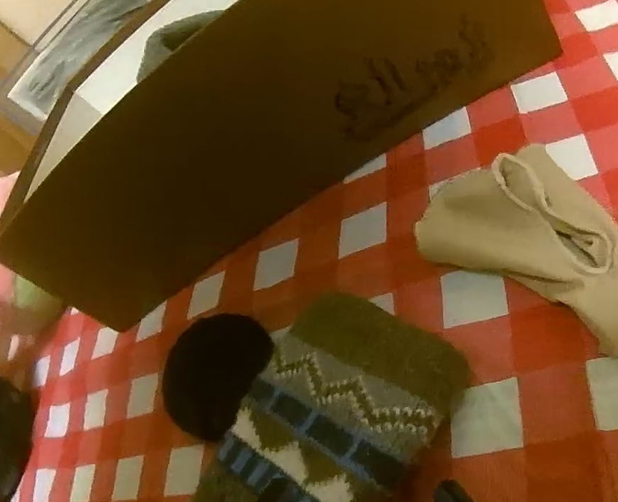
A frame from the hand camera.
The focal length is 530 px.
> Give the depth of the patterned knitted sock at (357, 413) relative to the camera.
18.2 cm
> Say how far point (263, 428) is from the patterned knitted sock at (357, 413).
5.0 cm
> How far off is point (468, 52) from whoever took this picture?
25.7 cm
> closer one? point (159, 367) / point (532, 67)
point (532, 67)
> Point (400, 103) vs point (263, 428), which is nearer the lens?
point (263, 428)
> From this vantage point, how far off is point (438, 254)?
21.5 cm
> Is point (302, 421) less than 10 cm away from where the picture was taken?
no
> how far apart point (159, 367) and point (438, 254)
19.4 cm
